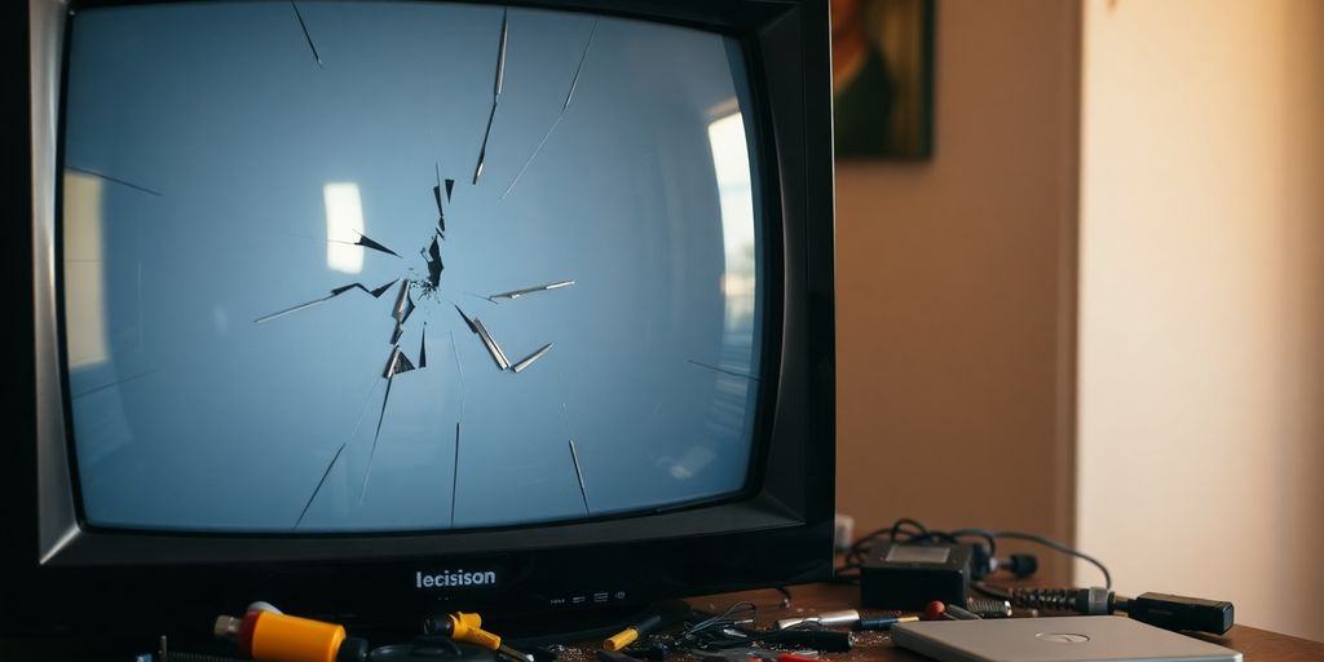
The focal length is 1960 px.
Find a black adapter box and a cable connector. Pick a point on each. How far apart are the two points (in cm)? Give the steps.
Black adapter box: pixel (914, 574), depth ≈ 121.3 cm
Cable connector: pixel (1179, 612), depth ≈ 116.0 cm
Difference across the image ≈ 15.2 cm
Depth difference = 121.3 - 116.0 = 5.3 cm
Total distance = √(difference across the image² + depth difference²) = √(15.2² + 5.3²) = 16.1 cm
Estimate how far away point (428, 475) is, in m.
1.109
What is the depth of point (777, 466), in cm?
117.7
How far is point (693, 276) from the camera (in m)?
1.155
